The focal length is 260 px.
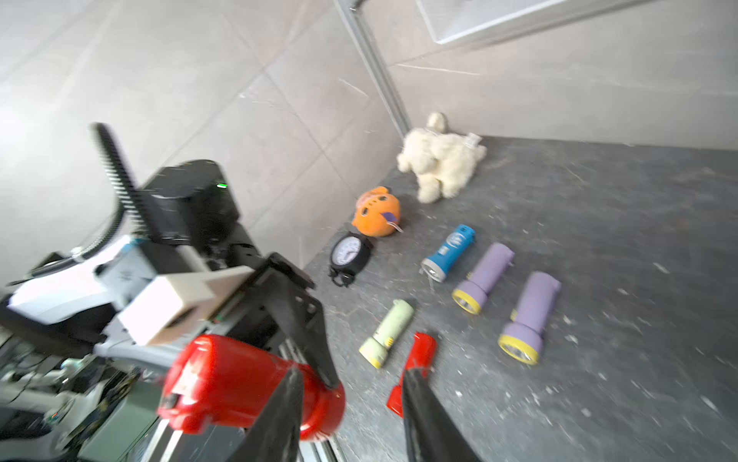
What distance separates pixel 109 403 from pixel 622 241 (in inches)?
49.37

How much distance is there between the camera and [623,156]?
1.473 ft

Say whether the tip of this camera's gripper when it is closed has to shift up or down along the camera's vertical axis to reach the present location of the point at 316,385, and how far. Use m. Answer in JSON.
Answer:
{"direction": "down", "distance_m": 0.053}

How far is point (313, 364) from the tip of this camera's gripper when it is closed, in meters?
0.12

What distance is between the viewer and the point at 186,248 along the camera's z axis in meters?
0.18

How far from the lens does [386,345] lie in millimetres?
464

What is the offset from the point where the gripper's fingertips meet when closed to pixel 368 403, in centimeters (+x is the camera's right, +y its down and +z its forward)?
(2.2, 22.8, 35.5)

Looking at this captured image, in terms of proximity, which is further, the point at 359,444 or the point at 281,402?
the point at 359,444

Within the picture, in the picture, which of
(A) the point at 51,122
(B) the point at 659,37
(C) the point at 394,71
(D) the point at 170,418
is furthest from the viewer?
(C) the point at 394,71

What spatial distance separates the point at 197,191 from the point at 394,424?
416 millimetres

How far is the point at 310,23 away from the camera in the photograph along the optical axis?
678 mm

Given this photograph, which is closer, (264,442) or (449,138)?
(264,442)

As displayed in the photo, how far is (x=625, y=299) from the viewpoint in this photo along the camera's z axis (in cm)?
33.9

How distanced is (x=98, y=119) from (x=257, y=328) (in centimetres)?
63.4

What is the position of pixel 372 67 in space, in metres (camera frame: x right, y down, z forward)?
(0.051, -0.465, 0.786)

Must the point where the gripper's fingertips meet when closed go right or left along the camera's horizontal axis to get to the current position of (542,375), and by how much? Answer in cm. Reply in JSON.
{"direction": "right", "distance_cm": 24.8}

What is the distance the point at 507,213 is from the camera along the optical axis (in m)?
0.51

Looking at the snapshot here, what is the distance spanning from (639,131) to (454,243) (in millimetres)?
347

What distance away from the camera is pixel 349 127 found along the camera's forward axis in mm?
823

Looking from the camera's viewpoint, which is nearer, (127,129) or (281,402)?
(281,402)

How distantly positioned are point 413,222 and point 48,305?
61.8 cm

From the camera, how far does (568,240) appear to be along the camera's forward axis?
0.42m

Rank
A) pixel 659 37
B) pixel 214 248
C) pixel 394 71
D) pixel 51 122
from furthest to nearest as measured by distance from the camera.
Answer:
pixel 394 71
pixel 51 122
pixel 659 37
pixel 214 248

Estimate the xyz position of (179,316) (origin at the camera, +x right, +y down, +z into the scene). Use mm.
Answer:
(-99, 45, 146)

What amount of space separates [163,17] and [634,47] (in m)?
0.84

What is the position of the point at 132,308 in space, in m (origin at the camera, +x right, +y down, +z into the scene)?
(-0.118, 0.038, 0.137)

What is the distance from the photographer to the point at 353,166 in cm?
87.5
